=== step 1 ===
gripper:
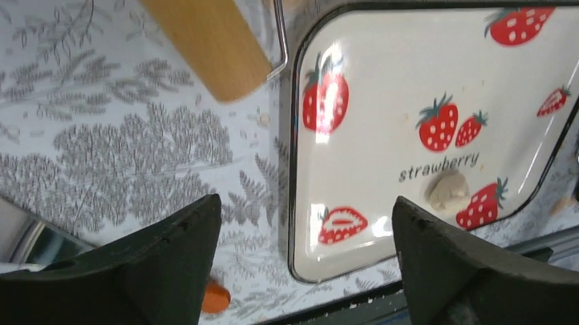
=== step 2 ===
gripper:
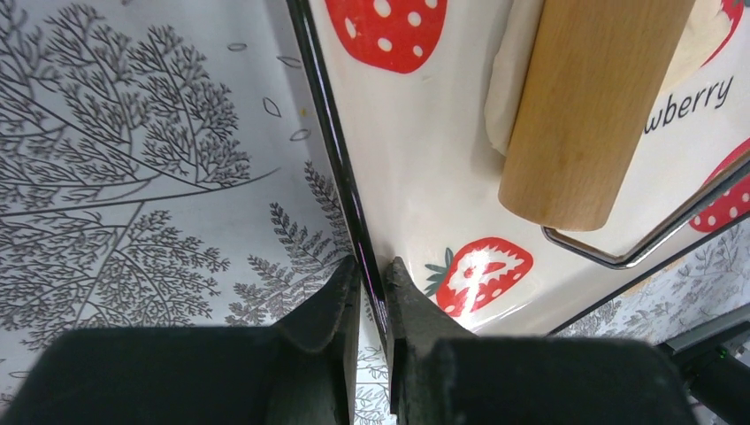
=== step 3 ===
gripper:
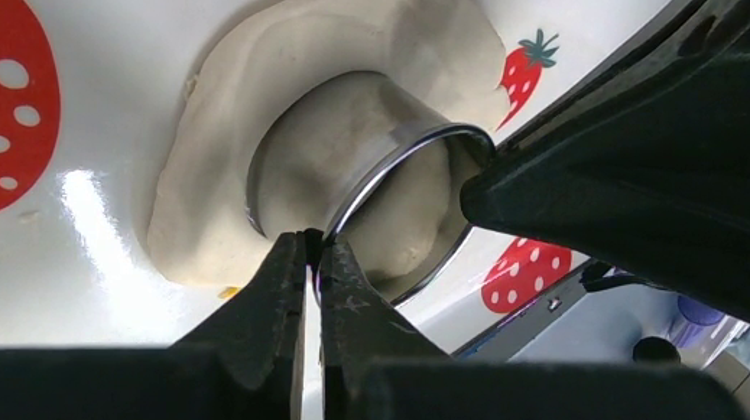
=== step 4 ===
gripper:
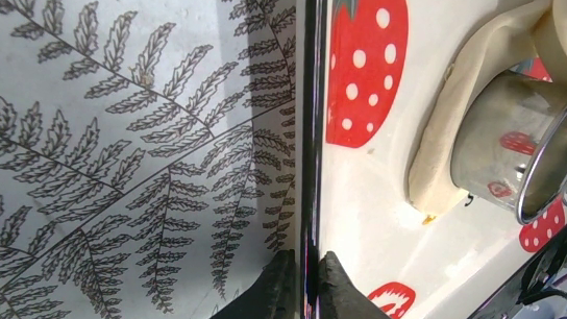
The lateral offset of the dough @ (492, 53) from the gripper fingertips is 7.1 centimeters right.
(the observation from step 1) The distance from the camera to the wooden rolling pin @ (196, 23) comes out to 16.8 centimeters.
